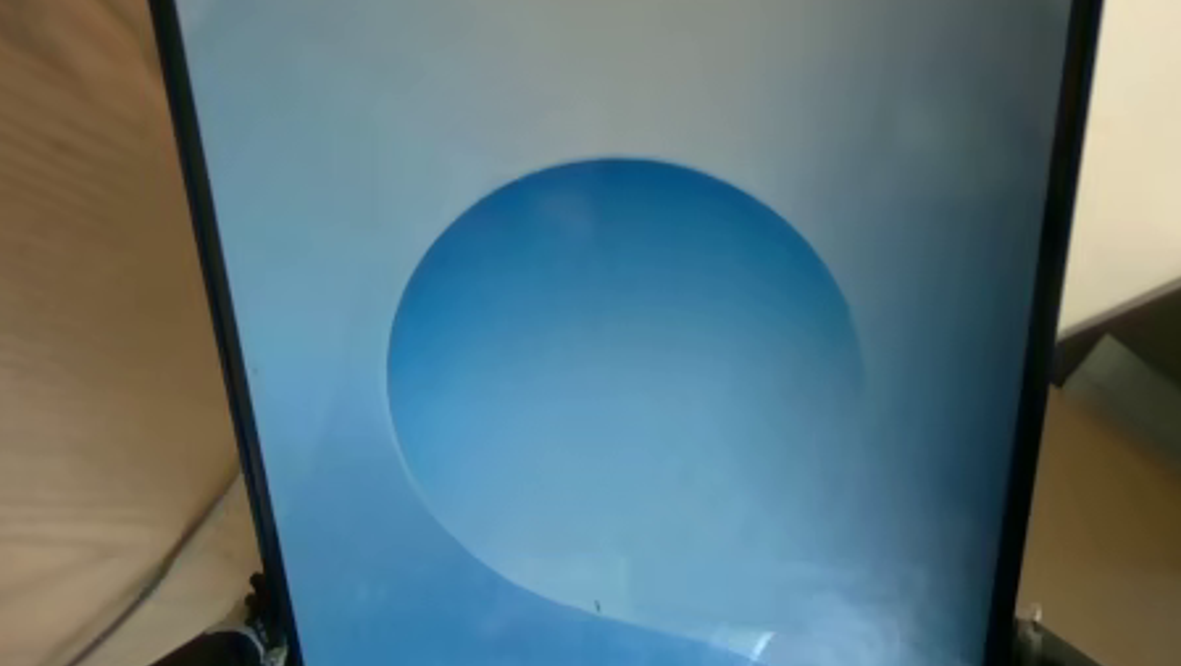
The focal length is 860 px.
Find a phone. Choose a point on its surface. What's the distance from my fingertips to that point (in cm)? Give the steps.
Where the fingertips would meet: at (642, 661), depth ~ 9.5 cm
Phone: at (629, 143), depth ~ 7.4 cm
Forward = object depth - fingertip depth = 7.4 - 9.5 = -2.1 cm
Right of the fingertips ~ -0.1 cm
Down from the fingertips ~ -5.2 cm
Total distance = sqrt(forward**2 + right**2 + down**2) = sqrt((-2.1)**2 + (-0.1)**2 + (-5.2)**2) = 5.6 cm
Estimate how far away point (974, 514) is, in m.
0.08
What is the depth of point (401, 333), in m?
0.08
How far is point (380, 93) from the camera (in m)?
0.07
